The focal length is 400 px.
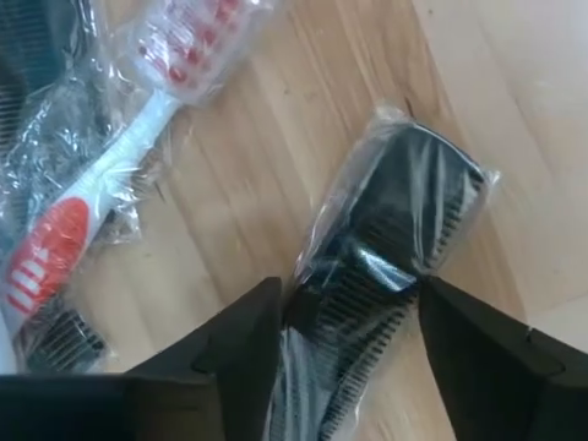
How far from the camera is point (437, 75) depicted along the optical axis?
0.08m

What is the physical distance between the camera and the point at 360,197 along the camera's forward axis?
8.2cm

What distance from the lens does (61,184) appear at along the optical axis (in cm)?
8.5

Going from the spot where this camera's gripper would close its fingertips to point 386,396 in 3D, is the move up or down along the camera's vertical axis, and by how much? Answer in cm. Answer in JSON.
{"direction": "down", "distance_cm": 2.2}

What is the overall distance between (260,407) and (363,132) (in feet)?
0.20

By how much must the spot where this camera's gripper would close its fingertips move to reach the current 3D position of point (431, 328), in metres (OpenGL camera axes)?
(0.015, -0.005, 0.018)

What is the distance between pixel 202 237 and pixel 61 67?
1.71 inches

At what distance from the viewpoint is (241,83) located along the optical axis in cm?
8.3

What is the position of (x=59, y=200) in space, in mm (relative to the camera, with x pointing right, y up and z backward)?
(-49, 4, -86)

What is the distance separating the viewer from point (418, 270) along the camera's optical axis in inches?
3.27

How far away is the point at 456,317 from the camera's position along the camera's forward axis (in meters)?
0.08

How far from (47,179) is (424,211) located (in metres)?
0.08

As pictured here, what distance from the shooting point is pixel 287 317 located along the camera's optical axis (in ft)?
0.29

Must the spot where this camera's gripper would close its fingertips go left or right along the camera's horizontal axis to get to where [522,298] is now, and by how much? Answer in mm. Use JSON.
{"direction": "right", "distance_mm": 33}

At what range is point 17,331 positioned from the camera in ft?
0.31

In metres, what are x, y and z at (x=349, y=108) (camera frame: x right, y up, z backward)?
(0.012, 0.023, -0.082)

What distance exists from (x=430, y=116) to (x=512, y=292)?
0.04 metres

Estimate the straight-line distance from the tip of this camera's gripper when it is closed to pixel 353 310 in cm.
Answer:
2.2

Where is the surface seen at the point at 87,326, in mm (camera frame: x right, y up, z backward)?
(-46, -24, -91)

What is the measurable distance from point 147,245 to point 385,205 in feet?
0.17

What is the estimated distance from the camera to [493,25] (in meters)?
0.08

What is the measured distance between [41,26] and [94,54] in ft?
0.04
